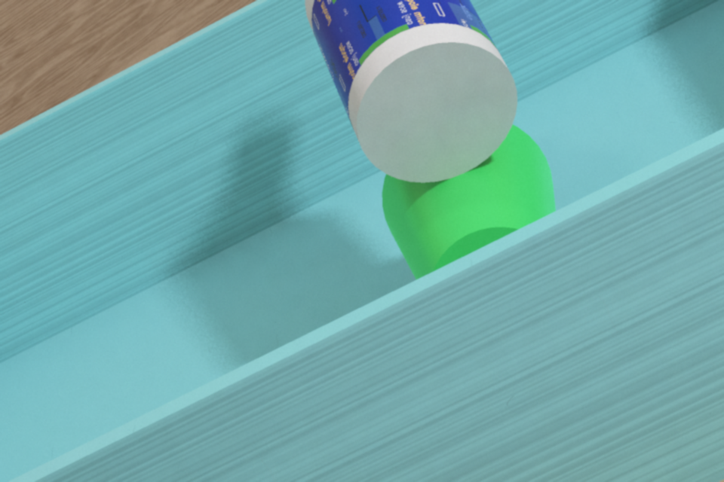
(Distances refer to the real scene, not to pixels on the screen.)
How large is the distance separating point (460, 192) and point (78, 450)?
0.215 metres

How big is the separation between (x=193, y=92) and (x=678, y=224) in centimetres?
43.6

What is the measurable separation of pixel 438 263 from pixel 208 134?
0.286 meters

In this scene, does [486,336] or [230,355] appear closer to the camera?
[486,336]

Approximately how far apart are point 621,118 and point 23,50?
10.438ft

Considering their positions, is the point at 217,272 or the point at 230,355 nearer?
the point at 230,355

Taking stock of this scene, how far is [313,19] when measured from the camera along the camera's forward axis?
80.9cm

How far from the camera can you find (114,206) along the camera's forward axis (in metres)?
1.007

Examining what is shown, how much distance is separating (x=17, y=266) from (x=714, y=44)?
0.401 metres

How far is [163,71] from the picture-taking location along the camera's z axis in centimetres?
97.6

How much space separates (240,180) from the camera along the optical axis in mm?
1006

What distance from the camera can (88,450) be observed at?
0.624 m

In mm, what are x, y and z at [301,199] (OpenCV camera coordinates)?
(-34, -23, 1013)

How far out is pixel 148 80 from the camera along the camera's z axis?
38.47 inches

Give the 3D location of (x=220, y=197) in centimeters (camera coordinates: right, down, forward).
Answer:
(-7.9, -2.4, 100.9)

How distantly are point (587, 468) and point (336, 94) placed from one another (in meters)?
0.396

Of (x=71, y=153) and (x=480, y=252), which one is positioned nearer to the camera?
(x=480, y=252)

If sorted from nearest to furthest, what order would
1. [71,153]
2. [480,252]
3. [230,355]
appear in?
[480,252] < [230,355] < [71,153]

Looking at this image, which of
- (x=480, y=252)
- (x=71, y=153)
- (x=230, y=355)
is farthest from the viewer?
(x=71, y=153)

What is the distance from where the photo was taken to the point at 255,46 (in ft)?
3.193

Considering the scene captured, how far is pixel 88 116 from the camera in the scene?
38.72 inches

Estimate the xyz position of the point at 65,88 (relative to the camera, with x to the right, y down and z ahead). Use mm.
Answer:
(-655, -338, 4019)

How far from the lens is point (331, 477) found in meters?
0.632
